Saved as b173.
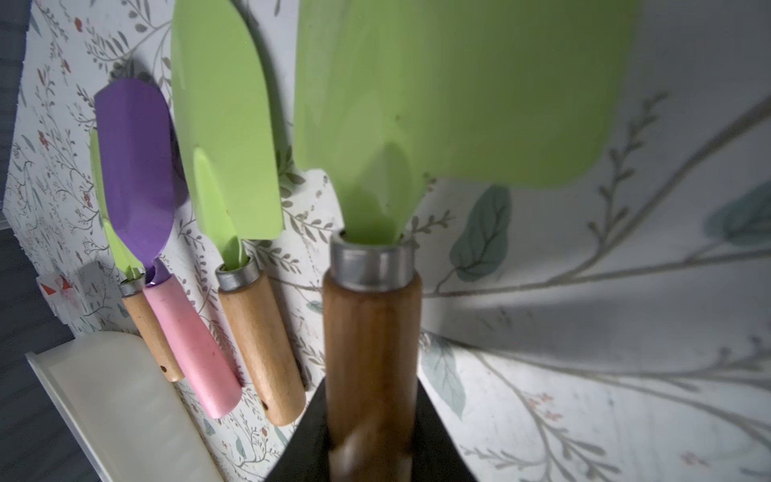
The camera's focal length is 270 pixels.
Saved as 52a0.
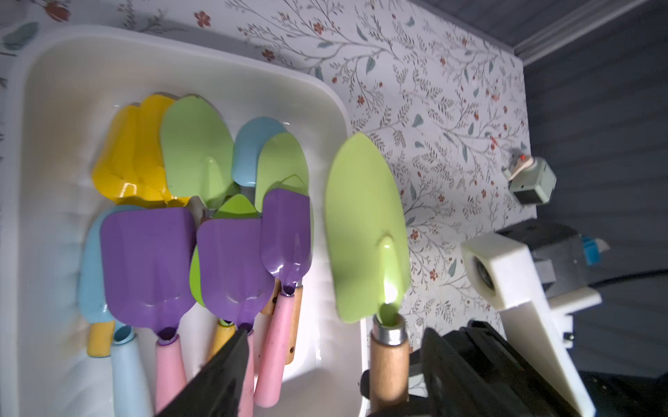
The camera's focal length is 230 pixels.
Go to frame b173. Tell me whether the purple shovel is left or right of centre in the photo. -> left
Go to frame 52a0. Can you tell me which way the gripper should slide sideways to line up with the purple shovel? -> left
